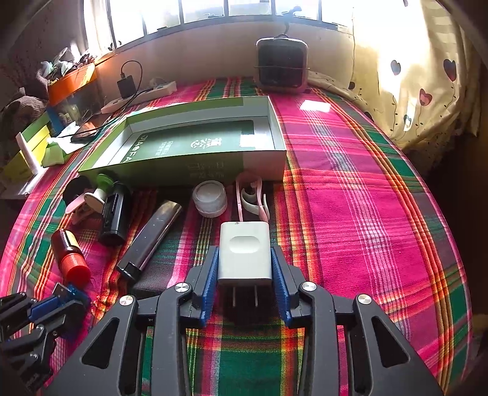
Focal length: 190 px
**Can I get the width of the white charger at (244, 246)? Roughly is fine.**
31 mm

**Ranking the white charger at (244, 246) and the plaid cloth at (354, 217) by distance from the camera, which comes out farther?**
the plaid cloth

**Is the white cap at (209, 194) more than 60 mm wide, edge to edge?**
nope

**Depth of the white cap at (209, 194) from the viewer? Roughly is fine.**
148 mm

